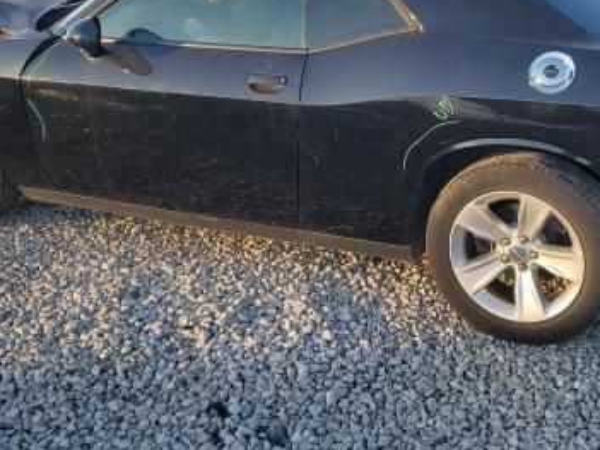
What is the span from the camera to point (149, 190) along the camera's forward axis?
391cm

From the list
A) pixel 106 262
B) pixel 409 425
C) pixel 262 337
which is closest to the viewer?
pixel 409 425

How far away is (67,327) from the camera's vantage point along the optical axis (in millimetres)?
3594

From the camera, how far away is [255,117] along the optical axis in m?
3.44

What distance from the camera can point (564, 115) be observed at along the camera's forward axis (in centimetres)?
284

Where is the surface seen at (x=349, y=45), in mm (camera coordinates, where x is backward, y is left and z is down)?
(-3262, -201, -731)

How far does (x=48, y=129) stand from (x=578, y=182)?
2.52 metres

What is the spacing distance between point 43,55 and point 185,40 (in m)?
0.79

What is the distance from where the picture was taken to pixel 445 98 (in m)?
3.03

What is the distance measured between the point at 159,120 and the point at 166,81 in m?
0.18

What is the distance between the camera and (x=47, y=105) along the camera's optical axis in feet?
13.1

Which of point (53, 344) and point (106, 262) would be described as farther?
point (106, 262)

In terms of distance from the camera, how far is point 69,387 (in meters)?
3.21

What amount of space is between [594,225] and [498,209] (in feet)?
1.37

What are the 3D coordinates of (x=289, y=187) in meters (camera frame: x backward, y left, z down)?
(-3.51, 0.04, -0.16)

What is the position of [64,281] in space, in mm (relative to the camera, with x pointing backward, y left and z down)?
(-3991, 1101, 258)

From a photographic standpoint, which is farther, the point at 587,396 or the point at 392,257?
the point at 392,257

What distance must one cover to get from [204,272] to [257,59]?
110 centimetres

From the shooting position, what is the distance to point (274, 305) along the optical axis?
3.64 metres

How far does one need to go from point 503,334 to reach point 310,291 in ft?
3.05

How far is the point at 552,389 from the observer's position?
295cm

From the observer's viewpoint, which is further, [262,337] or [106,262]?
[106,262]

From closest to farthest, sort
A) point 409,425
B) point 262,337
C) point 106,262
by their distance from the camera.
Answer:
1. point 409,425
2. point 262,337
3. point 106,262
